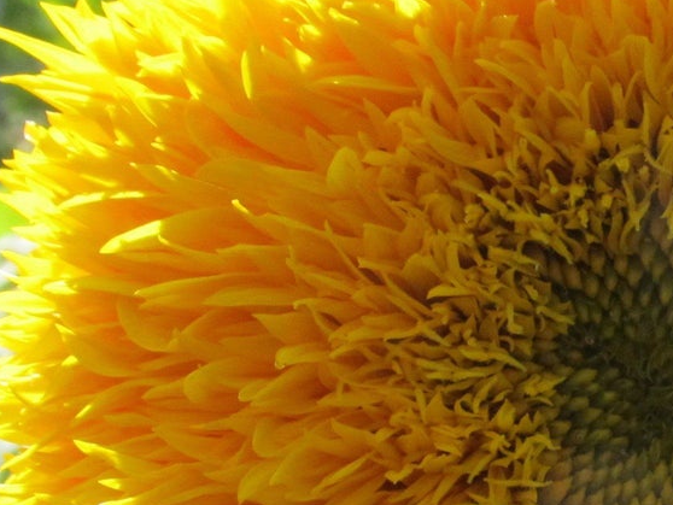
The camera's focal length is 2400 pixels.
Along the camera's viewing axis, the dark brown flower center at [657, 369] is 251 mm out.
